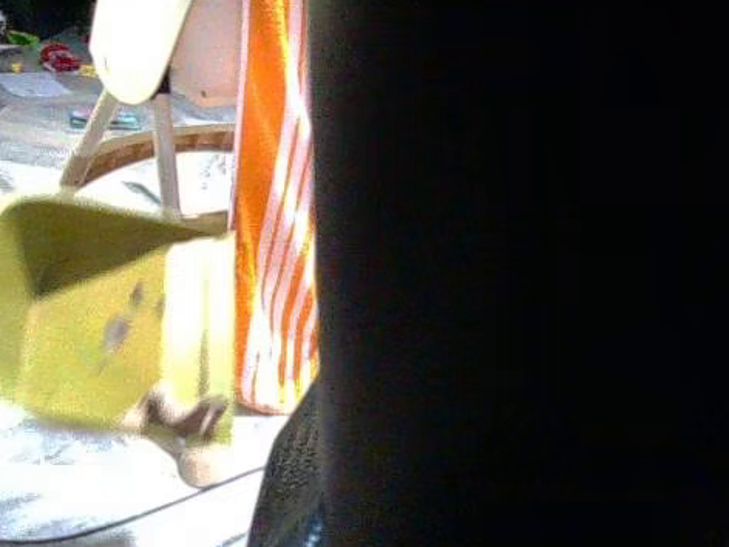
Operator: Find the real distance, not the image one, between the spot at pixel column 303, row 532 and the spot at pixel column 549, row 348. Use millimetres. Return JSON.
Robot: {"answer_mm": 35}
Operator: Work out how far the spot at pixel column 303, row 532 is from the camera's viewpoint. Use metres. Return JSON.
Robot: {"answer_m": 0.071}
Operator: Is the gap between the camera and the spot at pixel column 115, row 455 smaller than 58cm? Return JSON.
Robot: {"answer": false}
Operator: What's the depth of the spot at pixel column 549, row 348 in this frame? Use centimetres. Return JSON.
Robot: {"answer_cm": 6.0}
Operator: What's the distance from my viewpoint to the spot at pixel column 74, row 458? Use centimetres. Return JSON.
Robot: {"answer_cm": 103.0}
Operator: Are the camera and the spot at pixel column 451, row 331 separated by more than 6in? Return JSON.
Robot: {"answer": false}
